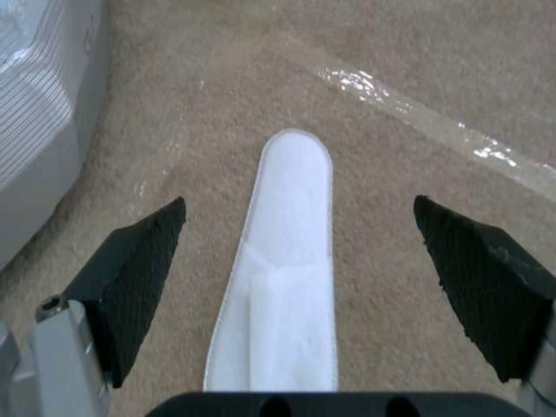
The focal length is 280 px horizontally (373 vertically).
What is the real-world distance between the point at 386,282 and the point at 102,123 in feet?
1.168

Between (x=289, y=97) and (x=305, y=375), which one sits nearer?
(x=305, y=375)

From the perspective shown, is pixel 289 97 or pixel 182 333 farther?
pixel 289 97

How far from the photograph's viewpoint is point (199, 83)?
14.96 inches

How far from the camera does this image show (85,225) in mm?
292

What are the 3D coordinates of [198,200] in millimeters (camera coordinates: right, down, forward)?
(-88, -7, 311)

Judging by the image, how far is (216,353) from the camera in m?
0.246

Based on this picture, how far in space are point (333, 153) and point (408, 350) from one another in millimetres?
178

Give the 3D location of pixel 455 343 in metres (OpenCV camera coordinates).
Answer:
(0.166, 0.095, 0.261)

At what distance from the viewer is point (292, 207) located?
0.305 metres

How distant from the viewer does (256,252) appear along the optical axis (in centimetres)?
28.4

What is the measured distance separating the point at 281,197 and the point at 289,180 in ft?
0.062

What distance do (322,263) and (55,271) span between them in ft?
0.857

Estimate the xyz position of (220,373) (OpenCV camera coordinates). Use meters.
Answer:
(-0.048, 0.105, 0.238)

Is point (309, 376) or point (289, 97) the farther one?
point (289, 97)

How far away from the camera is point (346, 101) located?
0.377 metres

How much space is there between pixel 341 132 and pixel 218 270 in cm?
19.9

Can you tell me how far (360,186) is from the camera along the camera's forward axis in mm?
328

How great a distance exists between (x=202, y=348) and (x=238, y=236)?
89 millimetres

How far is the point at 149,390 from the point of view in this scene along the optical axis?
0.782ft

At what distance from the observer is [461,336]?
264mm
